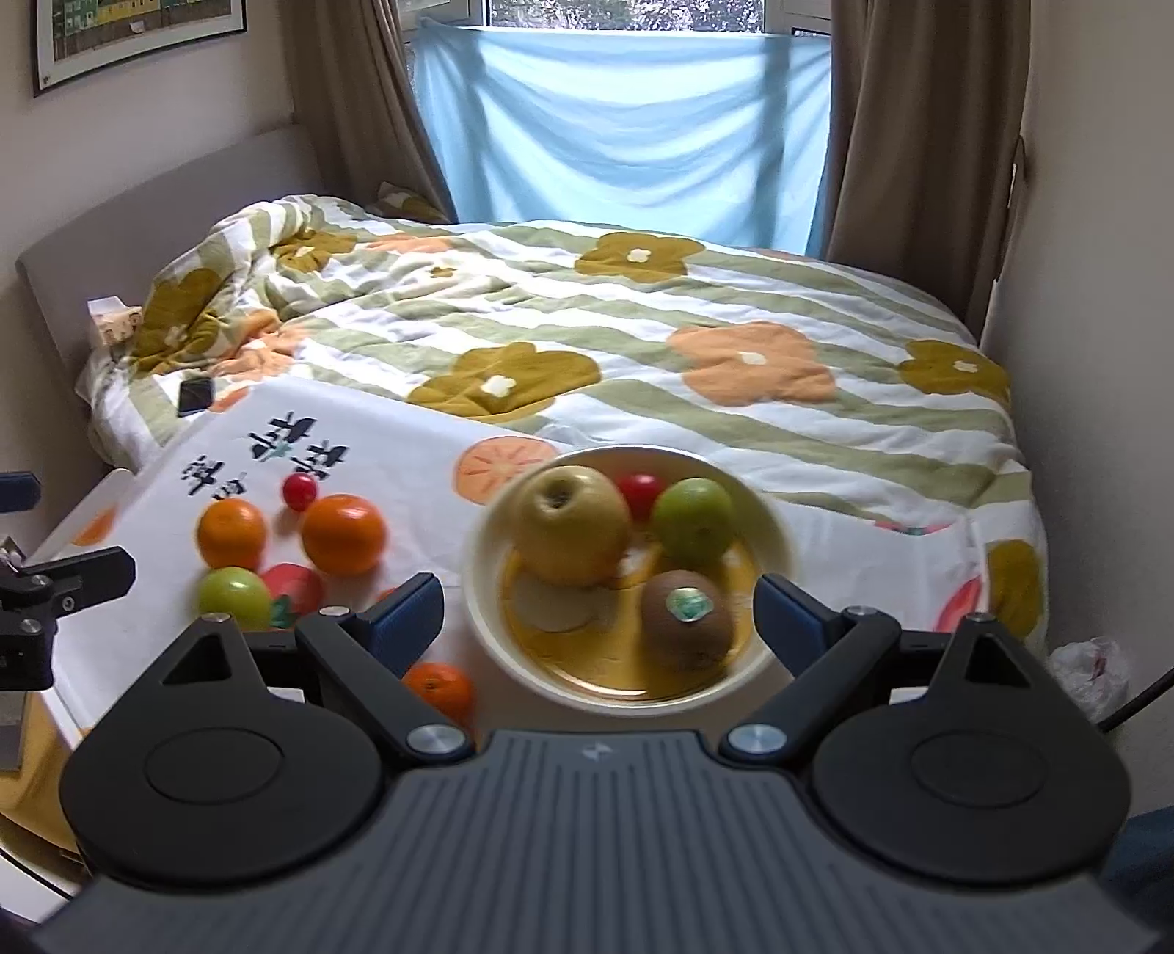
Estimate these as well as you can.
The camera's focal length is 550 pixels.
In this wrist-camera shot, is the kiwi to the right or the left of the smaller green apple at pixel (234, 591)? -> right
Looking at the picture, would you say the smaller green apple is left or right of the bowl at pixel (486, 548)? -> left
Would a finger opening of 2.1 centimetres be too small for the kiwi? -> yep
